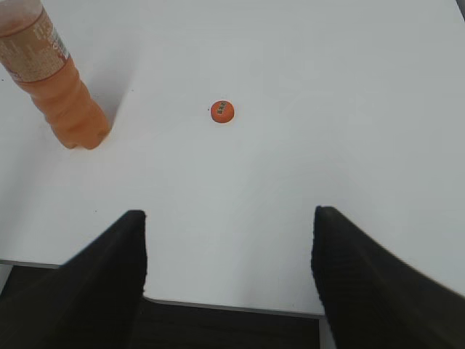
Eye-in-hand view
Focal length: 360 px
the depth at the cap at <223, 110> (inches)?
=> ~18 inches
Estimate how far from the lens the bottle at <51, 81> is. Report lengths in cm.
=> ~35 centimeters
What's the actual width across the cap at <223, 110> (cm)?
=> ~3 centimeters
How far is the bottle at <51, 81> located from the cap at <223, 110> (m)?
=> ~0.19 meters
